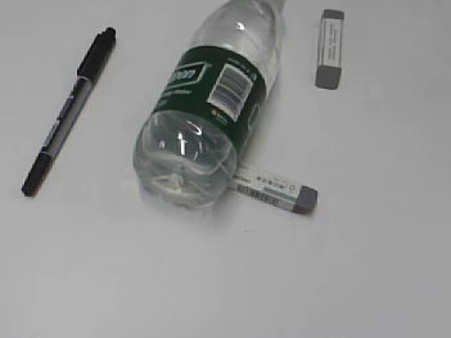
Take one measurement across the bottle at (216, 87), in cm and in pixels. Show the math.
Physical size ≈ 5.4 cm
Edges: (177, 67), (259, 109)
Size in pixels = √((259 - 177)² + (109 - 67)²) = 92 px
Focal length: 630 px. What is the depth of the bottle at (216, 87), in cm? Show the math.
Distance = focal length · physical size / size in pixels = 630 · 5.4 / 92 = 37.0 cm
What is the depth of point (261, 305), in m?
0.353
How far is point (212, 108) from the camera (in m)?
0.349
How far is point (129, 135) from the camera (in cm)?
40.7
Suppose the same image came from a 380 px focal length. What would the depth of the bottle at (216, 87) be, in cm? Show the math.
Distance = focal length · physical size / size in pixels = 380 · 5.4 / 92 = 22.3 cm
